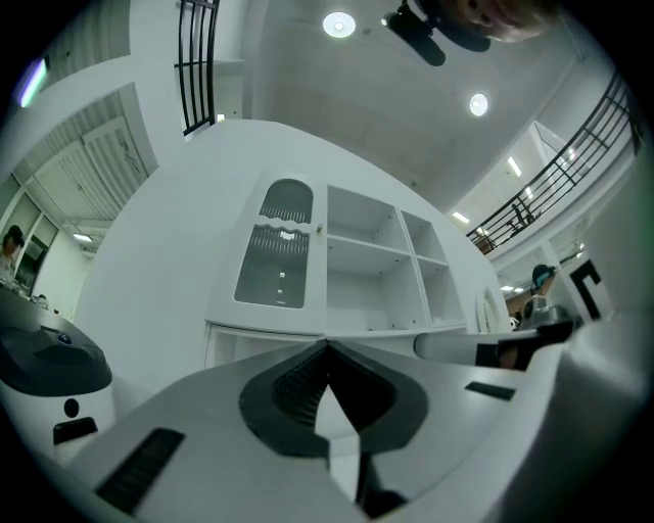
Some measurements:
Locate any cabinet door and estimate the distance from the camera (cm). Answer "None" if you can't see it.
[275, 245], 44.8cm
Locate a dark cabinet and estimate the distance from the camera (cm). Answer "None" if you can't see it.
None
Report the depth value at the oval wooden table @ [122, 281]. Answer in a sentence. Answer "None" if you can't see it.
None
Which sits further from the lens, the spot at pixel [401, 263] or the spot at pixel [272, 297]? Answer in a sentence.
I'd go with the spot at pixel [401, 263].
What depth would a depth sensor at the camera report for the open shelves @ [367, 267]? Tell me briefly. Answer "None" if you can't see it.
Around 71.5cm.
